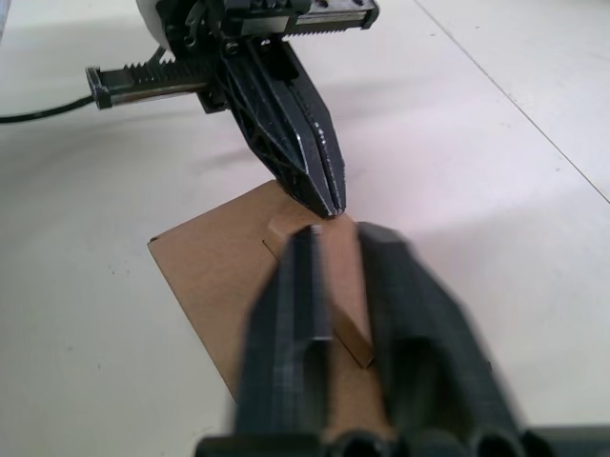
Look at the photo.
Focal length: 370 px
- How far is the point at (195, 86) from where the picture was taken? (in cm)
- Around 14.0cm.
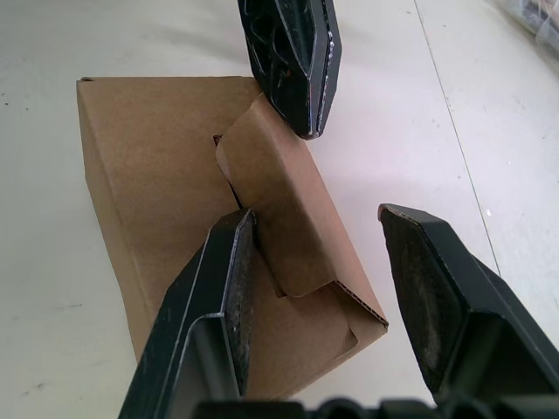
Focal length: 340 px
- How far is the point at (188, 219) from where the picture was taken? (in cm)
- Around 9.7cm.
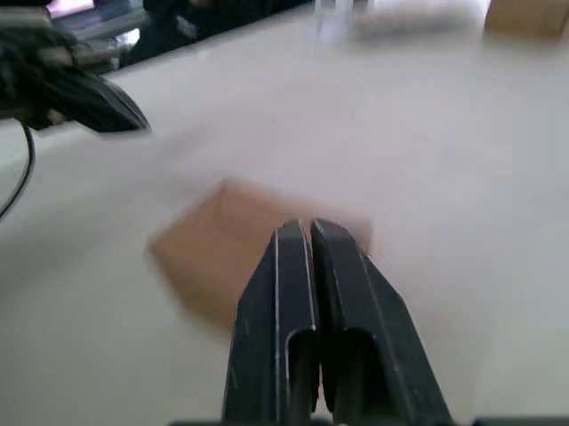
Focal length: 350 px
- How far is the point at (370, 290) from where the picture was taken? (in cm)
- Around 6.7cm.
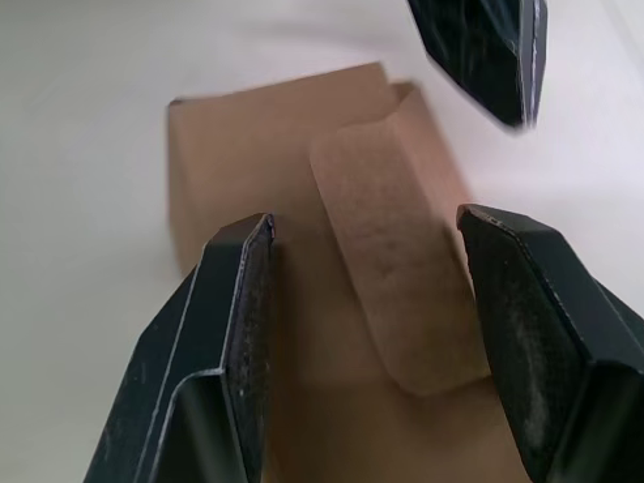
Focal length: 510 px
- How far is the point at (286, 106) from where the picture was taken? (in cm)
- Around 10.6cm.
